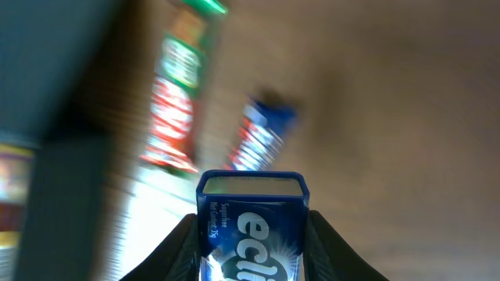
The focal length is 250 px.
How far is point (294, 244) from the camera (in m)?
0.087
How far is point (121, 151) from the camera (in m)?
0.220
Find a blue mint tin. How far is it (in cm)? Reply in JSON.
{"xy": [252, 202], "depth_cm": 8.3}
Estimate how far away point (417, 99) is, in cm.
19.7
